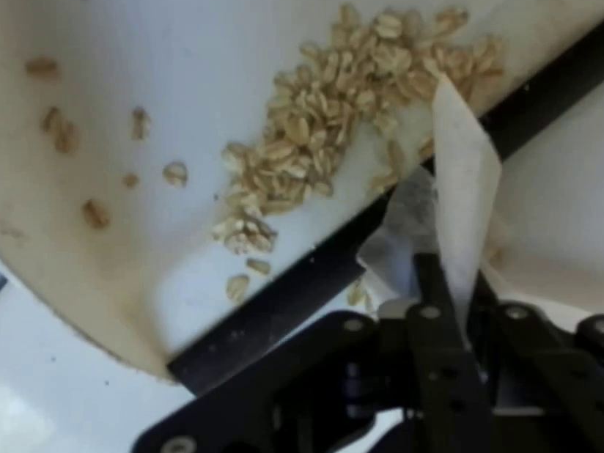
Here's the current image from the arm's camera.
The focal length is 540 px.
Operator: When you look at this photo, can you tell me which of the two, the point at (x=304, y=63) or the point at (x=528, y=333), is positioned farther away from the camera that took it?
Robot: point at (x=304, y=63)
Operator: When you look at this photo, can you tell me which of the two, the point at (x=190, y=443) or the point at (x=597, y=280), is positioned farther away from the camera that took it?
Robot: point at (x=597, y=280)
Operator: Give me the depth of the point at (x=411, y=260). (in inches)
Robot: 6.4
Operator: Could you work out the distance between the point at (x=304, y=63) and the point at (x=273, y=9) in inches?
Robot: 0.7
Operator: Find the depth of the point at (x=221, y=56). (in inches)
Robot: 6.4
